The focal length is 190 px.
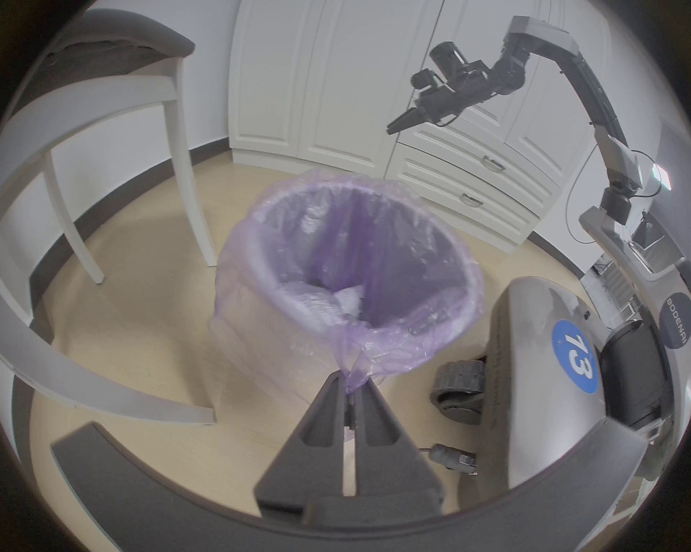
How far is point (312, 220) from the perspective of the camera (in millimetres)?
238

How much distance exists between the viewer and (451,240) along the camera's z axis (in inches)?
7.49

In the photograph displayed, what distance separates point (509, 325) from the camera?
0.19m

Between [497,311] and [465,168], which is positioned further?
[465,168]

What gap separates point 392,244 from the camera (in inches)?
10.22

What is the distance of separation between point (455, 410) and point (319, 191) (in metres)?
0.38

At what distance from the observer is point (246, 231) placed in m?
0.14

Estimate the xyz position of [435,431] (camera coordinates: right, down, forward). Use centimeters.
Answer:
(16.3, 27.4, 24.9)

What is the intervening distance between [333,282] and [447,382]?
0.25m

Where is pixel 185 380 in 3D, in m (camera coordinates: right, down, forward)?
(-0.269, 0.177, 0.230)

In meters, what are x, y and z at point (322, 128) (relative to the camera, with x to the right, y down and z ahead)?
(-0.086, -0.604, 0.628)

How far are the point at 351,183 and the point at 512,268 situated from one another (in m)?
0.91

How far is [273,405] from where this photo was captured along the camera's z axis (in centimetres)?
24.8

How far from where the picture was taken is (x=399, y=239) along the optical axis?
25.0 cm

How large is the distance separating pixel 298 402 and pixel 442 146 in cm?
88.5

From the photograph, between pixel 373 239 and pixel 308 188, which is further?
pixel 373 239

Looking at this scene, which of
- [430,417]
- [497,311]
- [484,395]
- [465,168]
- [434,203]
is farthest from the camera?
[434,203]

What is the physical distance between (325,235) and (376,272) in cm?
9.8

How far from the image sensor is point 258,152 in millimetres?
757

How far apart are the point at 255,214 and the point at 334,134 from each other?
0.71 metres

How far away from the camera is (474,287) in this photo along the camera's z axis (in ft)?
0.50

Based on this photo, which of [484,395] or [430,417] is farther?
[430,417]

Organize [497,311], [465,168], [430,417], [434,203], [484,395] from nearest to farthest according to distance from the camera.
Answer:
[484,395] < [497,311] < [430,417] < [465,168] < [434,203]
